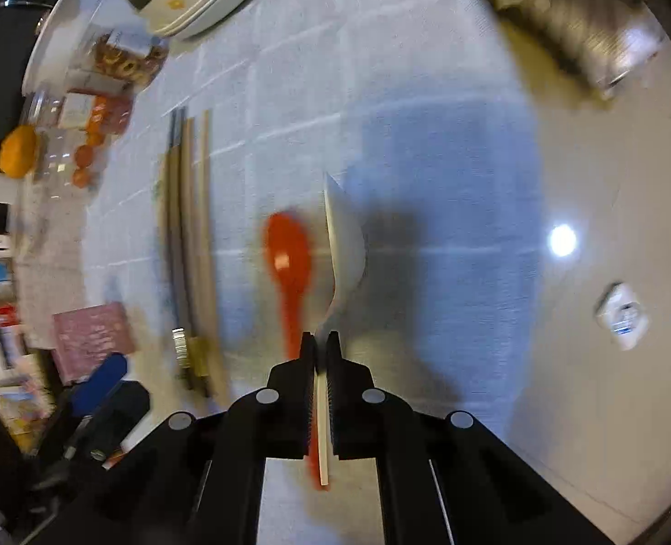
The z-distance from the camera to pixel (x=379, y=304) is 13.1 cm.
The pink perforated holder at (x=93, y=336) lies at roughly 22.1 cm from the camera.
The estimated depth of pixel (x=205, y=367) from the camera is 19.5 cm.
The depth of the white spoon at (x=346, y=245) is 12.2 cm.
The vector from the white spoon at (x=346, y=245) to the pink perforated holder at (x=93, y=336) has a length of 30.3 cm.
